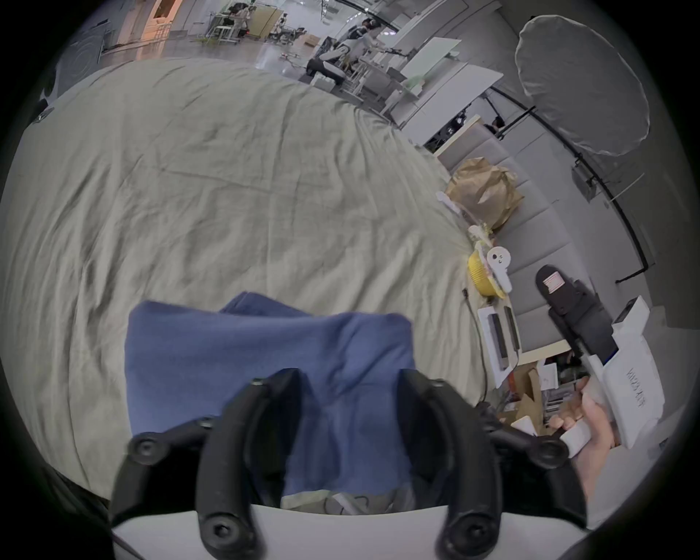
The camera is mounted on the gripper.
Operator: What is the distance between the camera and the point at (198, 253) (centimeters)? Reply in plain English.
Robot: Looking through the camera, the point at (198, 253) is about 17.0cm away.
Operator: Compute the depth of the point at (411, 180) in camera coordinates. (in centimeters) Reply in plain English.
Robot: The point at (411, 180) has a depth from the camera of 56.0cm.
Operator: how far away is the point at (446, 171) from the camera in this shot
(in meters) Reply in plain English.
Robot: The depth of the point at (446, 171) is 0.939m.
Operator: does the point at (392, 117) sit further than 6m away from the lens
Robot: No
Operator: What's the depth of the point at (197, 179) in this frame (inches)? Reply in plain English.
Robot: The point at (197, 179) lies at roughly 7.6in from the camera.
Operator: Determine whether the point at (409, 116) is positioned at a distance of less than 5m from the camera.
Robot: Yes
